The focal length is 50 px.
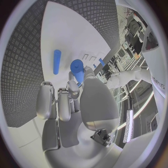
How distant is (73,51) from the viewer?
10.9cm

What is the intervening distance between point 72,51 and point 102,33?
0.11 metres

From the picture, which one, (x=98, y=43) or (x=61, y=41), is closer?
(x=61, y=41)

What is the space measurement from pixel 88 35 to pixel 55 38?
3.16 inches

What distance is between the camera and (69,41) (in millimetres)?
81

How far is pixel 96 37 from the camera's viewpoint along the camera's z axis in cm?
11.5

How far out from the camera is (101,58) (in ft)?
0.82

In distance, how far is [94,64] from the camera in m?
0.26

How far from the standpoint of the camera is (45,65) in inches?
3.29

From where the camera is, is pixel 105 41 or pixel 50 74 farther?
pixel 105 41

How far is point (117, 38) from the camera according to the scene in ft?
0.62

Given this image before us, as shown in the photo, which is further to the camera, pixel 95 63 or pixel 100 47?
pixel 95 63

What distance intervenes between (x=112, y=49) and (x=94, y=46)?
10.42 inches

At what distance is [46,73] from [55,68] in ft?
0.11

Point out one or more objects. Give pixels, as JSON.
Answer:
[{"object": "short blue cylinder", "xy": [78, 70]}]

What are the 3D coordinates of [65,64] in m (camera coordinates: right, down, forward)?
(-0.049, -0.044, 0.125)

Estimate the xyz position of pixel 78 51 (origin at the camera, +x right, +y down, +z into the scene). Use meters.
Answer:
(-0.011, -0.072, 0.121)

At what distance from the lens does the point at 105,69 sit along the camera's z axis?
1.62 m
